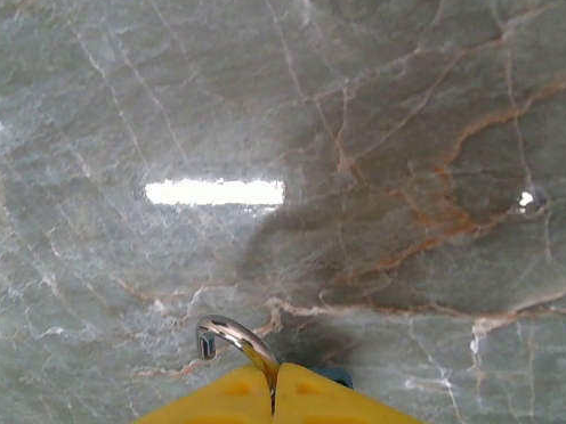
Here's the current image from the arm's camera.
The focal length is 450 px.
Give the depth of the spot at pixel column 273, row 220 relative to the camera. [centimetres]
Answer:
9.9cm
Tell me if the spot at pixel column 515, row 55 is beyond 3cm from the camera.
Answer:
yes
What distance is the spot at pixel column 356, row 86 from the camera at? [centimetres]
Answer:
8.1cm
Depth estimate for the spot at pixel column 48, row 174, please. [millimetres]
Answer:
109mm
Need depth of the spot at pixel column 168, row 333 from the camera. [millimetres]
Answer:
126mm
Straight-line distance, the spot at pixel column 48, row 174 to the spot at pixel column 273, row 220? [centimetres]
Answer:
5.8cm
